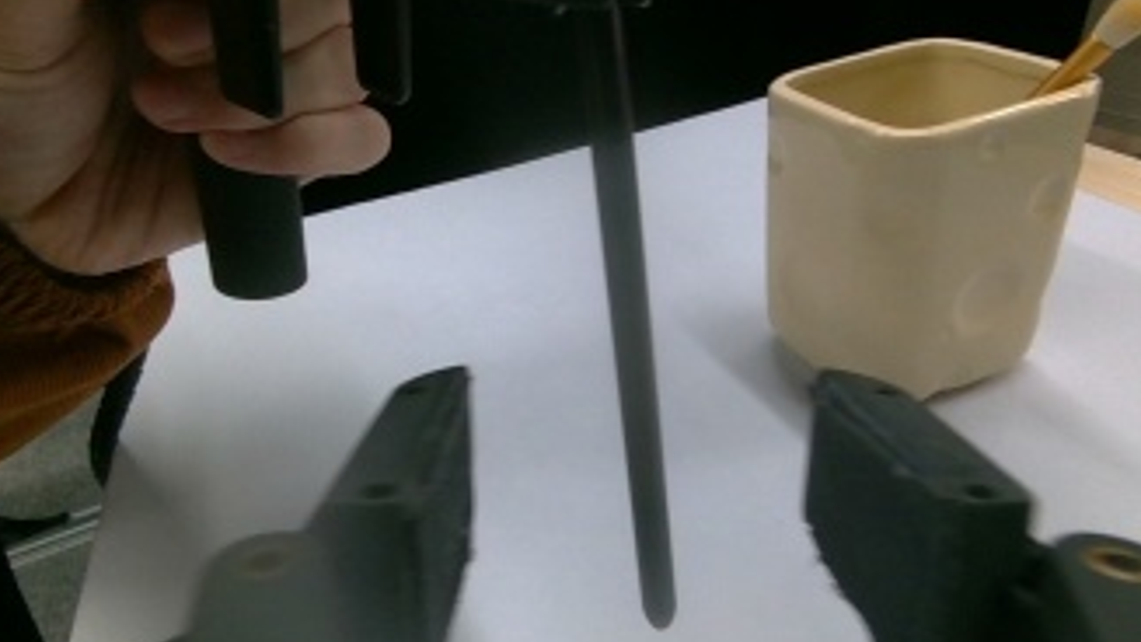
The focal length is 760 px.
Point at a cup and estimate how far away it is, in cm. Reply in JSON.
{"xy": [926, 162], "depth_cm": 22.2}
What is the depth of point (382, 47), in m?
0.15
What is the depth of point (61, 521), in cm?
147.6
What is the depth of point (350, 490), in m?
0.08
